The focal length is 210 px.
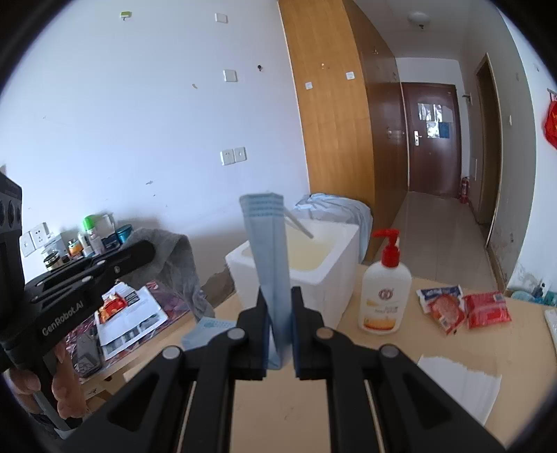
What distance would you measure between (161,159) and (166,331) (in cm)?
78.7

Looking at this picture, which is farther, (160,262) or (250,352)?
(160,262)

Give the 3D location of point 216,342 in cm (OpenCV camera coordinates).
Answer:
(-2.4, 3.9, 7.1)

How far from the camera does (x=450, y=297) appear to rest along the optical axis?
31.1cm

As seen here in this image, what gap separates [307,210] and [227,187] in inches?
25.43

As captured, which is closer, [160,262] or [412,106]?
[160,262]

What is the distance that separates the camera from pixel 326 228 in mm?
394

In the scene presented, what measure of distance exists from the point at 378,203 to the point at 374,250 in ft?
1.40

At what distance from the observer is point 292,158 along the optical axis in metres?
1.56

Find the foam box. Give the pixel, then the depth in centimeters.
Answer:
[334, 278], 28.8 centimeters

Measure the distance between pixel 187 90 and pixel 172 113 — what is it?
0.16 m

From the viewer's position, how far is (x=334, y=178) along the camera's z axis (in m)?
1.62

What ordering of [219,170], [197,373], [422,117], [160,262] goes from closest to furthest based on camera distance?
[197,373] → [160,262] → [219,170] → [422,117]

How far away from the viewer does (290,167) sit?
5.130ft

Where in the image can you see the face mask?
(268, 251)

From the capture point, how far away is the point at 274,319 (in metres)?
0.09

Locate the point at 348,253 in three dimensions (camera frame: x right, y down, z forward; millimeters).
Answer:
(109, 25, 324)

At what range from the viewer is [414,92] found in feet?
7.89

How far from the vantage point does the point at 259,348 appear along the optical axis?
0.232ft

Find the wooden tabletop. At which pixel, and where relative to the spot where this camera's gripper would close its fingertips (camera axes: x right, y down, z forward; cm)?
(409,341), offset (22.6, 14.5, 16.1)
